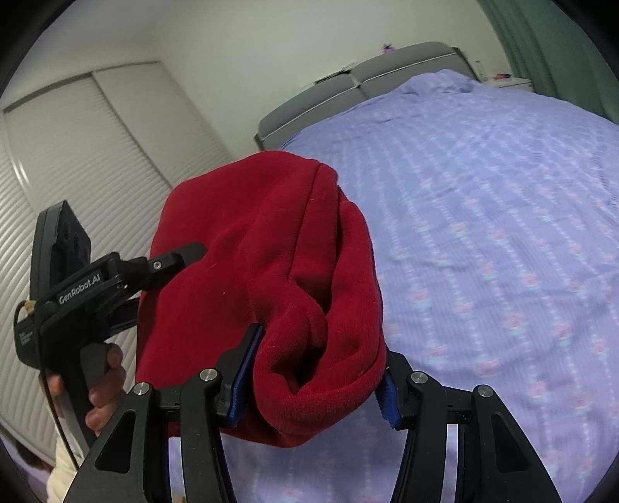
Query: Estimate the true distance between point (356, 424) and point (298, 417). Tell me briefly.
Result: Roughly 18.9 cm.
Query: What's the distance to point (262, 328) from the camera position? Tell me briefly.
Result: Somewhere near 10.6 cm.
Query: For this image, is point (324, 139) less than 200 cm away from the camera? (Y/N)
Result: Y.
